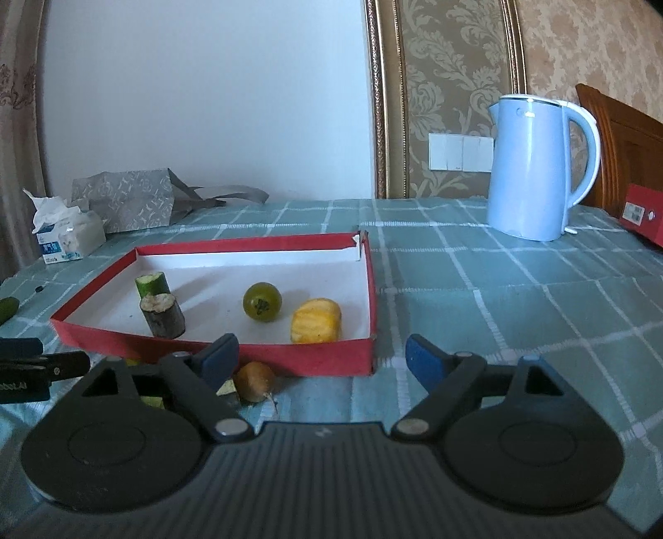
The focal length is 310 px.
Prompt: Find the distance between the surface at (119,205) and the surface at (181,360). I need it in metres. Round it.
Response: 0.61 m

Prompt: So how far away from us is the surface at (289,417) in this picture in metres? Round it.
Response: 0.18 m

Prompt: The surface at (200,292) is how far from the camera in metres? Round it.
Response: 0.32 m

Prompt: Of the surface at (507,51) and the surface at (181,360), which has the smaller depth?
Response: the surface at (181,360)

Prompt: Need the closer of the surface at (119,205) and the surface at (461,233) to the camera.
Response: the surface at (461,233)

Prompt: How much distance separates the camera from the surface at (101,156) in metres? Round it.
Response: 0.80 m

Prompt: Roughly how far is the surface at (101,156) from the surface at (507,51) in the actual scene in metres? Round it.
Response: 1.26 m

